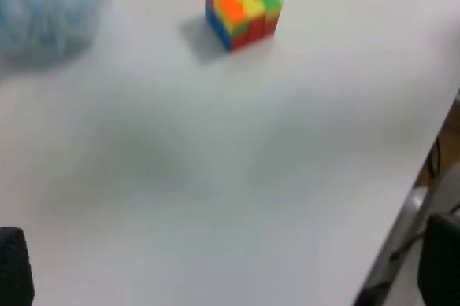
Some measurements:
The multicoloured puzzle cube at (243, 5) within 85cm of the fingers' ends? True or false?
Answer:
true
